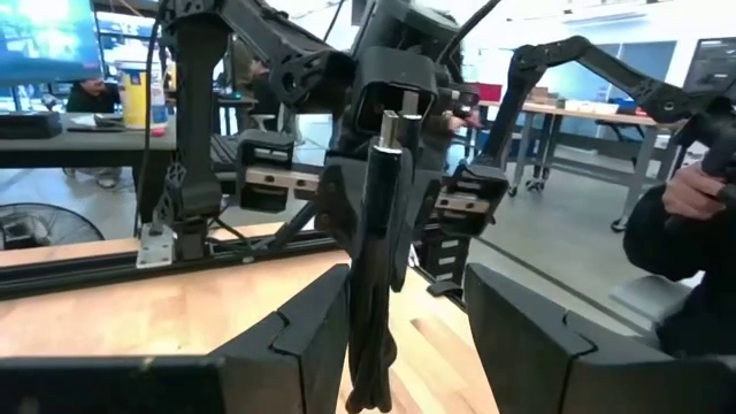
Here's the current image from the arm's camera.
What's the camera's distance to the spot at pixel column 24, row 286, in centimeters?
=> 52.9 cm
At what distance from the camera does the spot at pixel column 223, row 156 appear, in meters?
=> 0.988 m
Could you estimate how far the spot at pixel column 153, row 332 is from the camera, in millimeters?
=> 477 mm
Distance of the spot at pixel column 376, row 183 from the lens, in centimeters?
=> 9.8 cm
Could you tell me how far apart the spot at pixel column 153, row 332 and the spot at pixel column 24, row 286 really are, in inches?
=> 8.9 in
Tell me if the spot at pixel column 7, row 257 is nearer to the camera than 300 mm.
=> No
